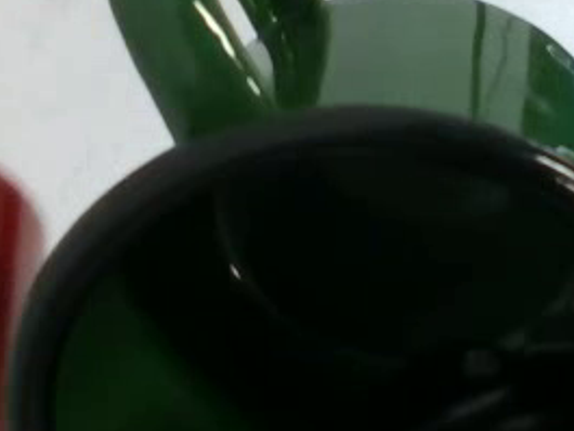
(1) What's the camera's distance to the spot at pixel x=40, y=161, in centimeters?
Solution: 51
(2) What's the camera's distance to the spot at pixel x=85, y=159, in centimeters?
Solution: 52
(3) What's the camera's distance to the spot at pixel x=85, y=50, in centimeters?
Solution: 54
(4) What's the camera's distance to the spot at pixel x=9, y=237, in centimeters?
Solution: 37
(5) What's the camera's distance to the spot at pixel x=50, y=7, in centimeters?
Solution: 55
